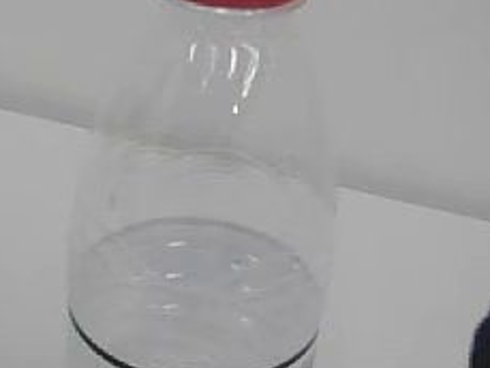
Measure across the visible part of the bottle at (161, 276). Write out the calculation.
Real size ≈ 6.1 cm
Edges: (66, 267), (326, 292)
Apparent size = √((326 − 66)² + (292 − 267)²) = 261 px
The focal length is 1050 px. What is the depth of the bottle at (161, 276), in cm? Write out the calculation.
Distance = focal length × real size ÷ apparent size = 1050 × 6.1 ÷ 261 = 24.5 cm
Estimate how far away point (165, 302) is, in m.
0.229
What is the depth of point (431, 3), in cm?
49.7
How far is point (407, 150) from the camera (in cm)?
53.6
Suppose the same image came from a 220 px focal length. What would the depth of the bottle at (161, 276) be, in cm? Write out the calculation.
Distance = focal length × real size ÷ apparent size = 220 × 6.1 ÷ 261 = 5.1 cm
